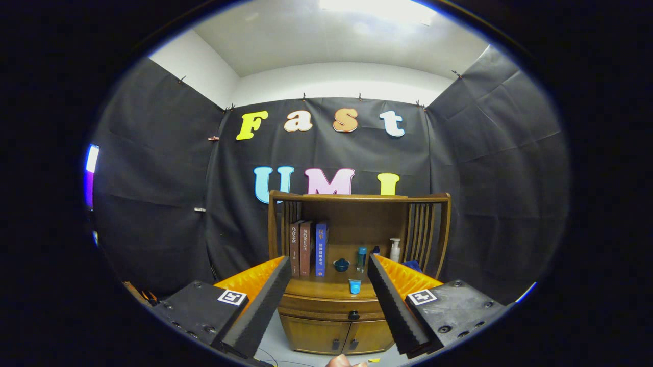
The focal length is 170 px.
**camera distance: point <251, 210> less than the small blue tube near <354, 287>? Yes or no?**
no

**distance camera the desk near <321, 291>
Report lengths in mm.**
485 millimetres

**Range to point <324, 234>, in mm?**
628 millimetres

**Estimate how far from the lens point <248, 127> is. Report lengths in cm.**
133.0 centimetres

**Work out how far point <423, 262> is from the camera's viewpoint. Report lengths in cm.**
52.5 centimetres

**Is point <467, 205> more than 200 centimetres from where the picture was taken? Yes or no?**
no

